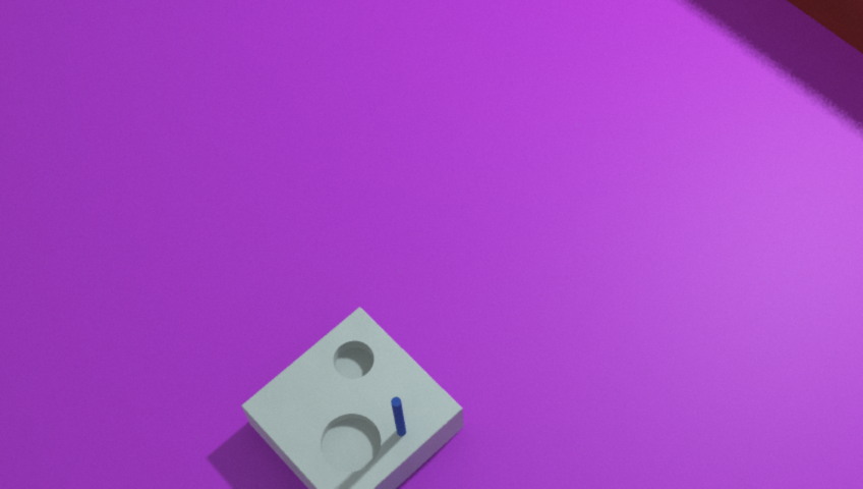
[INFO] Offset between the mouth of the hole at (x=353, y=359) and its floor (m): 0.011
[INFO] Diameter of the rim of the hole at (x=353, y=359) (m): 0.026
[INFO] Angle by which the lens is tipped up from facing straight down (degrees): 29
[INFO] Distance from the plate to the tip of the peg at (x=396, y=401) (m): 0.051
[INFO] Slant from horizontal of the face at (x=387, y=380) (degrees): 0
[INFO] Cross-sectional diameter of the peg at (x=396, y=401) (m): 0.006
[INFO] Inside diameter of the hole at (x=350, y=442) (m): 0.037
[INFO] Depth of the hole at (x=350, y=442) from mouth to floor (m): 0.008
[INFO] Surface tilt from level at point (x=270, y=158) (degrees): 0
